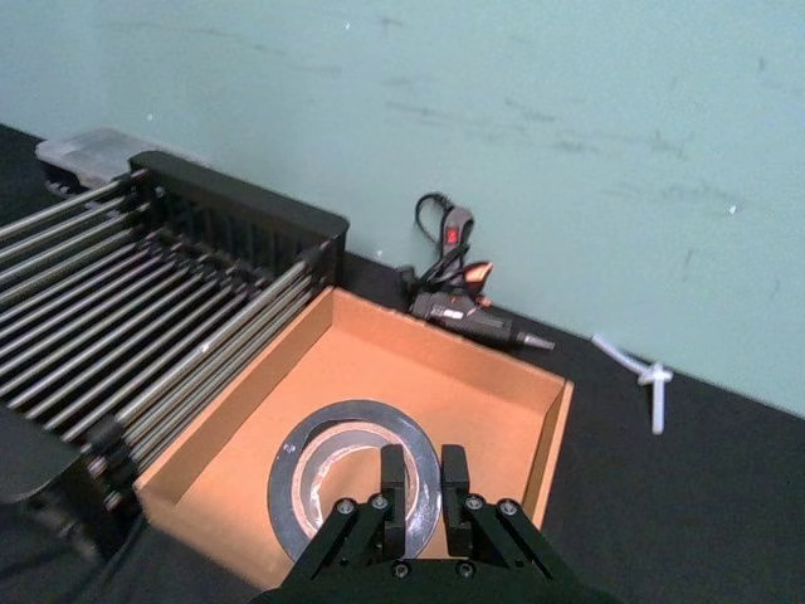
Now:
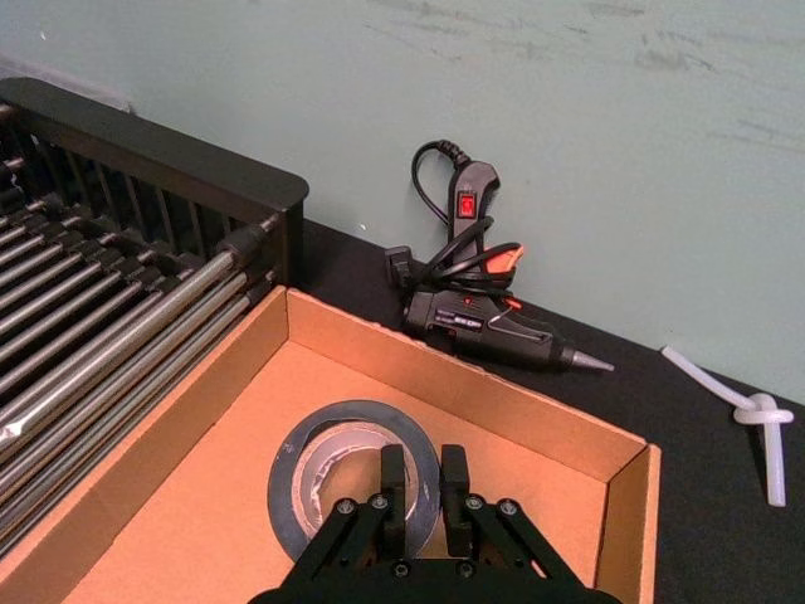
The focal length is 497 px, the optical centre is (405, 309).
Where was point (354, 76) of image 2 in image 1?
[376, 150]
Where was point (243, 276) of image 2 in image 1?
[308, 278]
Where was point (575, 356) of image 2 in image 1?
[526, 338]
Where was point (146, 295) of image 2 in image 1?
[233, 296]
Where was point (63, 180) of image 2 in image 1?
[174, 218]
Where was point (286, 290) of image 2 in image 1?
[334, 288]
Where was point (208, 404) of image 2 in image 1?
[284, 359]
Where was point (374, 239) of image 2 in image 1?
[387, 261]
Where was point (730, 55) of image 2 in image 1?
[605, 146]
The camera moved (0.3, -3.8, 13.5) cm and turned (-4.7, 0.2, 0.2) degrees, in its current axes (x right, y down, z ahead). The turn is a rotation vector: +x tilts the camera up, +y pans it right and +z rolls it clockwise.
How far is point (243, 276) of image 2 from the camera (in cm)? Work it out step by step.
Same point in image 1: (308, 278)
Lens distortion: small
Corrected for the turn = (308, 278) rotated by (4.7, -0.2, -0.2) degrees = (305, 237)
Parallax in x = 305 − 243 = 62 px
Pixels from centre = 305 − 405 = -100 px
Depth = (focal length × move right − pixels from centre × move ahead) / parallax = (497 × 0.3 − (-100) × 13.5) / 62 = (149.1 − (-1350)) / 62 = 1499.1 / 62 = 24.2 cm
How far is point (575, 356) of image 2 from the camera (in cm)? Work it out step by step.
Same point in image 1: (526, 338)
Lens distortion: small
Corrected for the turn = (526, 338) rotated by (4.7, -0.2, -0.2) degrees = (524, 297)
Parallax in y = 297 − 356 = -59 px
Pixels from centre = 297 − 309 = -12 px
Depth = (focal length × move down − pixels from centre × move ahead) / parallax = (497 × (-3.8) − (-12) × 13.5) / (-59) = (-1888.6 − (-162)) / (-59) = -1726.6 / (-59) = 29.3 cm
